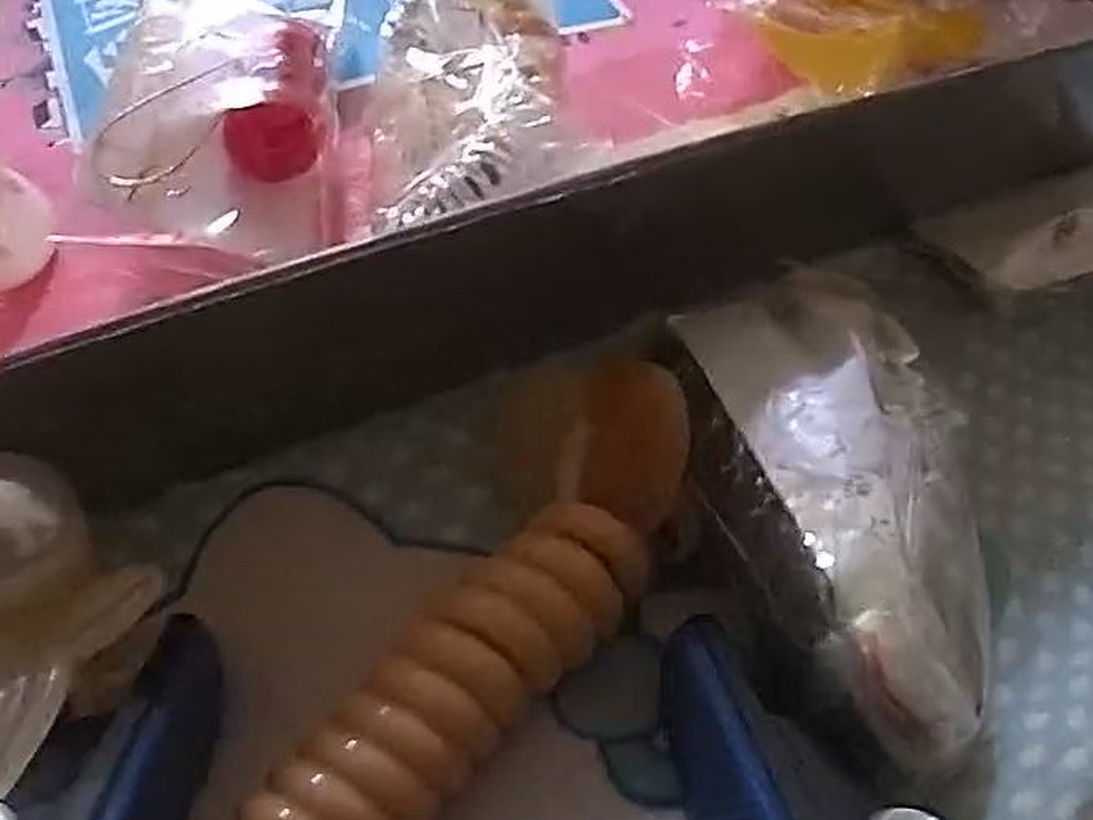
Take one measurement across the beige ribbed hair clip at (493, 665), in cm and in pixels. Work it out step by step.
True size ≈ 1.8 cm
Endpoints: (419, 604), (537, 702)
Size in the image = √((537 − 419)² + (702 − 604)²) = 153 px
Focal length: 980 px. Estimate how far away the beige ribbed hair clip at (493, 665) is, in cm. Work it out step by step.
Depth = focal length × true size ÷ size in the image = 980 × 1.8 ÷ 153 = 11.5 cm
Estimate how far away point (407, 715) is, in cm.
10.3
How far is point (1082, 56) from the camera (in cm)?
14.7
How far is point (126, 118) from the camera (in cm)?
14.6
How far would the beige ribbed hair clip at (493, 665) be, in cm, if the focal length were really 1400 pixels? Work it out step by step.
Depth = focal length × true size ÷ size in the image = 1400 × 1.8 ÷ 153 = 16.5 cm
